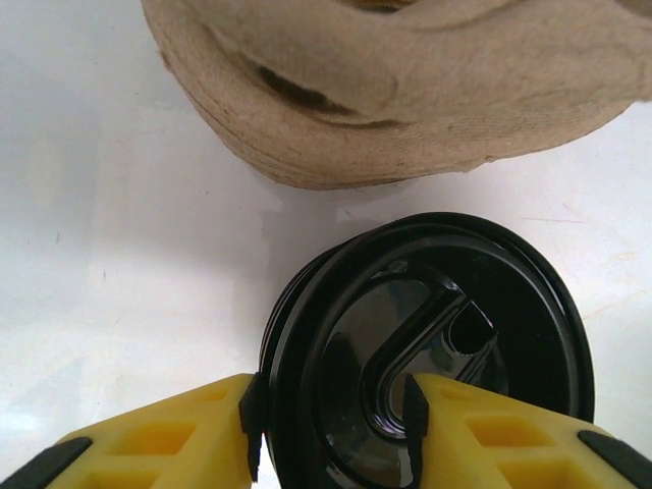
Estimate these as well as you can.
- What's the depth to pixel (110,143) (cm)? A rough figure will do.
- 15 cm
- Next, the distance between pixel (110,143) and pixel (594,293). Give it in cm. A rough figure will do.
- 21 cm
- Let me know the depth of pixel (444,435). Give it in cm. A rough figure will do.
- 6 cm
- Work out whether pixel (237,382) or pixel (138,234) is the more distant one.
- pixel (138,234)
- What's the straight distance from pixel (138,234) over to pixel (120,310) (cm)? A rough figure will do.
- 3 cm
